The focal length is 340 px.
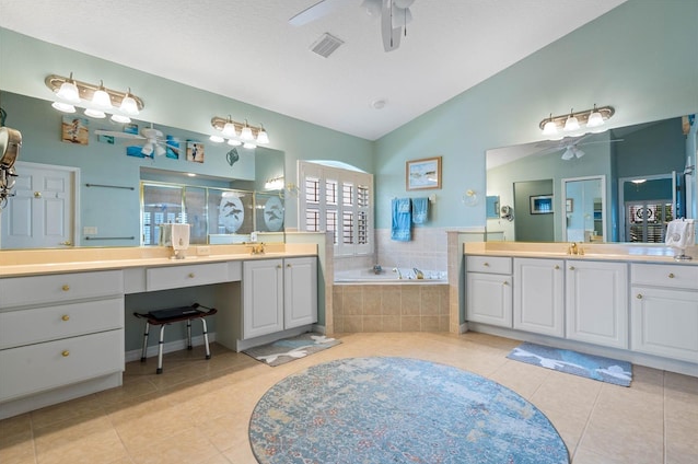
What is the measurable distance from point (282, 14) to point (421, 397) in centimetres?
298

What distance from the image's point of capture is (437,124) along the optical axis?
4676 mm

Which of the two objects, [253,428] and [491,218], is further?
[491,218]

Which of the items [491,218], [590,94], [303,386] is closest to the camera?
[303,386]

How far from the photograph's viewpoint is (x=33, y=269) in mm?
2054

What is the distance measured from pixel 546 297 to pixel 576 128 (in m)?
1.76

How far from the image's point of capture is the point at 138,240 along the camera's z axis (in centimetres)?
280

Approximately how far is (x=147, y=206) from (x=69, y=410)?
1.51 meters

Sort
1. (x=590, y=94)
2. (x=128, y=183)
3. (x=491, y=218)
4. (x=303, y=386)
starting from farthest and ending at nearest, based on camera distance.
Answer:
(x=491, y=218), (x=590, y=94), (x=128, y=183), (x=303, y=386)

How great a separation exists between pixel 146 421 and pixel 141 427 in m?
0.06

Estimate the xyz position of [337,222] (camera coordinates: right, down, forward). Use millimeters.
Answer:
(-168, -134, 4938)

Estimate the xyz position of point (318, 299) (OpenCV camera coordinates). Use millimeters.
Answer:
(-318, 711, 3578)

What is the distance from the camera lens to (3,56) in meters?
2.34

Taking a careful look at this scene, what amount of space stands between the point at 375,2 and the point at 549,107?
98.8 inches

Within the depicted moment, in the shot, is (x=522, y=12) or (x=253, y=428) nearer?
(x=253, y=428)

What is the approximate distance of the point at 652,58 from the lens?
119 inches

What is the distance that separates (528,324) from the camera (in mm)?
3170

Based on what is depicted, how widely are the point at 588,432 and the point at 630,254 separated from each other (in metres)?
2.00

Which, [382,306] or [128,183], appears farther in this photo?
[382,306]

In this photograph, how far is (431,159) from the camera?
4743 millimetres

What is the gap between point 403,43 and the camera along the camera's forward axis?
10.7 feet

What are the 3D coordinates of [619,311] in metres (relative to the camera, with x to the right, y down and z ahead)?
(2.15, 0.63, 2.69)

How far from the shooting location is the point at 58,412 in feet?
6.65
